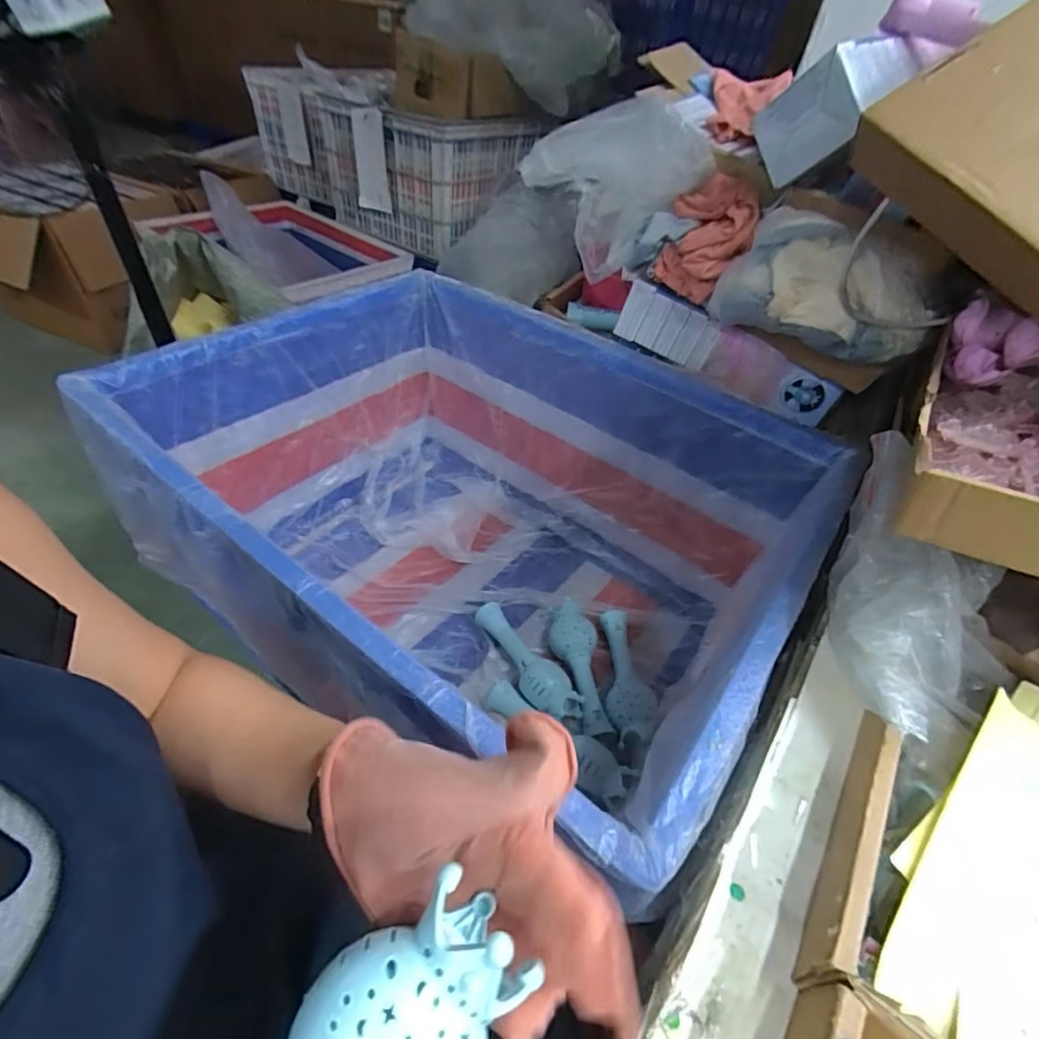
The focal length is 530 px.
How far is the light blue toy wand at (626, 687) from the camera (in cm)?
83.9
